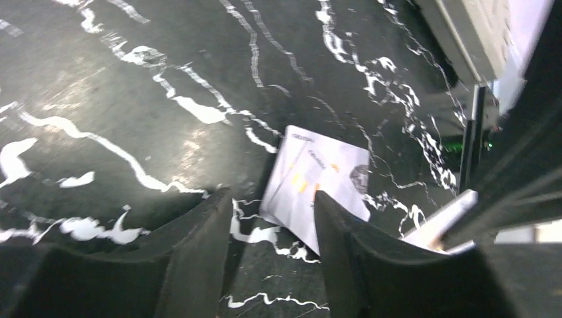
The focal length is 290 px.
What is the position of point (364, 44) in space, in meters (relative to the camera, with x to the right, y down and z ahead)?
(0.075, -0.100, 0.243)

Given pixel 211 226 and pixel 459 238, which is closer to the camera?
pixel 211 226

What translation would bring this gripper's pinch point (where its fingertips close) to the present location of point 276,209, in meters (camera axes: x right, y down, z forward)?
(0.003, 0.010, 0.020)

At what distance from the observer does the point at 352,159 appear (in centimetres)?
21.1

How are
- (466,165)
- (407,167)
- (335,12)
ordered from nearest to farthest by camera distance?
(335,12) < (407,167) < (466,165)

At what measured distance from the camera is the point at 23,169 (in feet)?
0.34

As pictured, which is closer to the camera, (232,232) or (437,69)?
(232,232)

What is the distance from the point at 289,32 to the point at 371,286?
172mm

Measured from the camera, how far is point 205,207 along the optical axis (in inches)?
4.50

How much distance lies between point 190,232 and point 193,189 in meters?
0.06

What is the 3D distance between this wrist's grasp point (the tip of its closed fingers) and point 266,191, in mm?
20

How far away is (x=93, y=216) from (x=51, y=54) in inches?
2.62

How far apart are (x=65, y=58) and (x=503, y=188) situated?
20.0 cm

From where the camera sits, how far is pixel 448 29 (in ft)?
1.01

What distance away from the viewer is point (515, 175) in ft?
0.42

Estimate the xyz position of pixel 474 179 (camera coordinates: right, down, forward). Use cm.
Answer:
(10.0, 0.9, 14.3)

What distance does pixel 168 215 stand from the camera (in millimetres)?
136

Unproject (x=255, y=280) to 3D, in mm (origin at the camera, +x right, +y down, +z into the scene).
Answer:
(-12, 69, 165)

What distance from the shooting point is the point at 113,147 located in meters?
0.12

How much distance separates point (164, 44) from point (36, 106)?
0.06 m

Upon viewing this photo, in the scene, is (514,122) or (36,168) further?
(514,122)

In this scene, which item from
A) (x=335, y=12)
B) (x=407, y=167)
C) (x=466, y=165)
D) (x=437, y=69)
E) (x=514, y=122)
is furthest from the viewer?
(x=466, y=165)

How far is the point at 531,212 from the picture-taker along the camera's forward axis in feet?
0.49

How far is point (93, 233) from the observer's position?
0.384 ft

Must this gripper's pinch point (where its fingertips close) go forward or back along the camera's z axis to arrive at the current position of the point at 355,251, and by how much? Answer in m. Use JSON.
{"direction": "back", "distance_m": 0.076}

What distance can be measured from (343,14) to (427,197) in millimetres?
205

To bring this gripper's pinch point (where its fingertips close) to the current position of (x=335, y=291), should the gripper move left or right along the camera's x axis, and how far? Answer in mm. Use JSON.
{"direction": "right", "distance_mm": 23}
